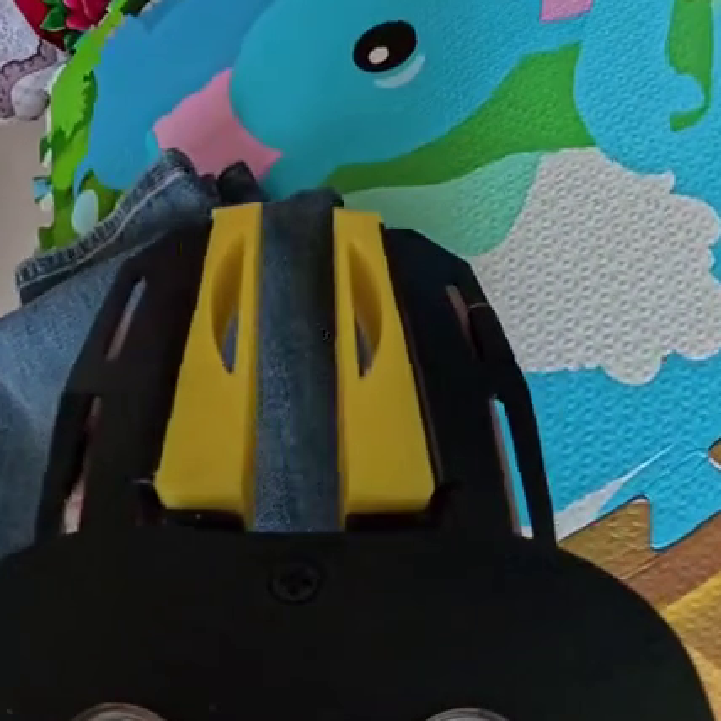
The depth of pixel column 511, row 177 is 0.240 meters.
Between pixel column 386, row 430 and pixel column 255, row 16, the object deeper in the scene is pixel column 255, row 16.
From the camera's viewpoint, the closer of pixel column 622, row 491 and pixel column 373, row 263 is pixel column 373, row 263.
For pixel column 713, row 176 versus pixel column 430, row 610, closer to the camera is pixel column 430, row 610.
The actual distance between pixel column 255, row 16 and pixel column 386, row 430 is close to 0.425 meters.
Between pixel column 430, row 610 and pixel column 511, row 177, the distance is 0.237 meters.
As the crow flies, pixel column 622, row 491 to pixel column 713, row 176 is 0.158 meters.
